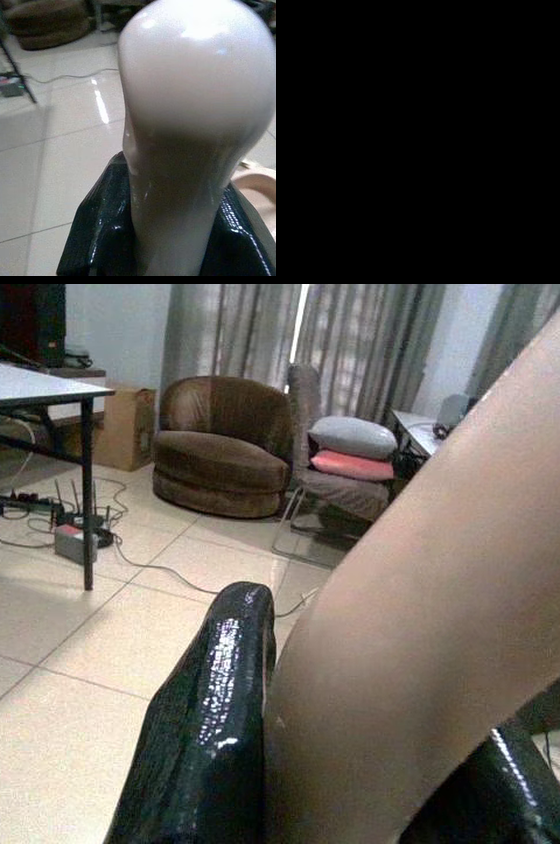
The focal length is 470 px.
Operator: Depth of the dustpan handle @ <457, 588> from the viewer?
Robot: 5.3 centimeters
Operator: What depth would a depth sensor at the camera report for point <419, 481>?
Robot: 6.1 centimeters
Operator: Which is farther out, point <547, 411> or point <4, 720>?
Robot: Point <4, 720>
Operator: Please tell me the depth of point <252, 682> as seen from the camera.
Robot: 6.3 centimeters
